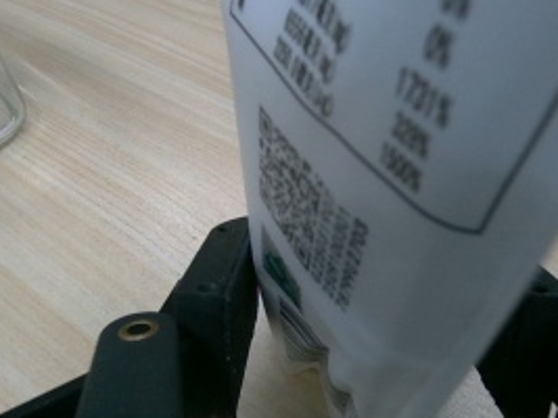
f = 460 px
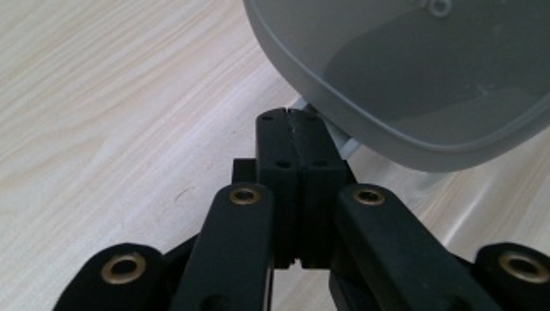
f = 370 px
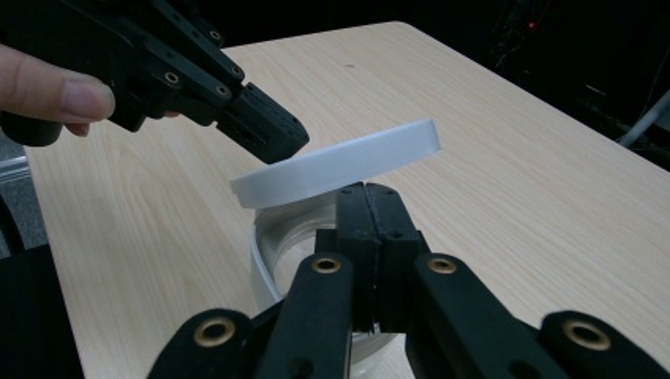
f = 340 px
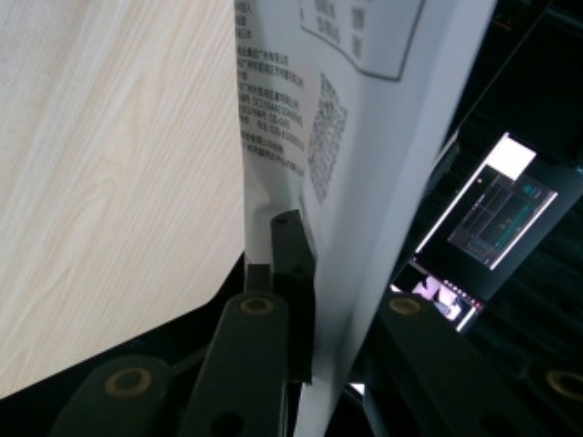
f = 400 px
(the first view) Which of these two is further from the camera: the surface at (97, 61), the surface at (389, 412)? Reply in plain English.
Comparing how far the surface at (97, 61) and the surface at (389, 412) are from the camera, the farther is the surface at (97, 61).
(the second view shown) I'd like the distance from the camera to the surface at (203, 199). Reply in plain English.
Measured from the camera, the surface at (203, 199) is 19.2 centimetres away.
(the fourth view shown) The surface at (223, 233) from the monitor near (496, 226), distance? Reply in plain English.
Going straight from the surface at (223, 233) to the monitor near (496, 226) covers 115.5 centimetres.
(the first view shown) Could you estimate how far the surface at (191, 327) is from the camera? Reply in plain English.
The depth of the surface at (191, 327) is 7.2 centimetres.
